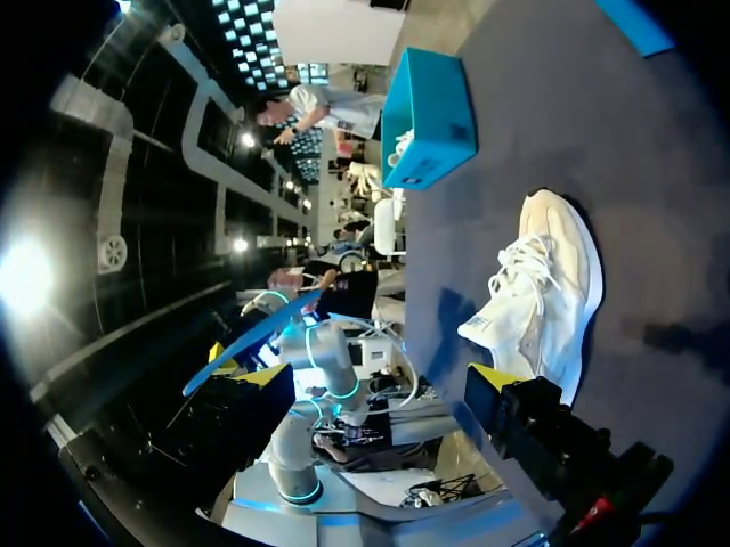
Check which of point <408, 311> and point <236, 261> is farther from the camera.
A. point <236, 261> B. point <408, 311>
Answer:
A
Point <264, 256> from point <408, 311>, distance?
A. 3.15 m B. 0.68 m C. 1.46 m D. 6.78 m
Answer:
D
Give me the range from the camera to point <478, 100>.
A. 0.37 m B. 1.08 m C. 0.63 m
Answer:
A
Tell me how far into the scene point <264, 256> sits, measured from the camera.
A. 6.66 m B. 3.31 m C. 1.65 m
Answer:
A
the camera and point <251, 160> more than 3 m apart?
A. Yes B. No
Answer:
A
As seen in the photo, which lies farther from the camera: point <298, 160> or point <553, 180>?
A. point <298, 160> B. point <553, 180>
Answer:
A
